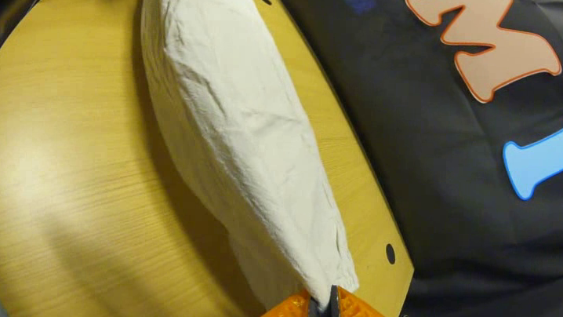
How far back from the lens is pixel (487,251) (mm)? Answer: It's 477 millimeters away.
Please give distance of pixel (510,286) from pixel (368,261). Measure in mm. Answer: roughly 586 millimeters
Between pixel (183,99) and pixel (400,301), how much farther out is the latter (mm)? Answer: by 358 millimeters
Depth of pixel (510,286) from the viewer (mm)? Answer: 439 millimeters or so.
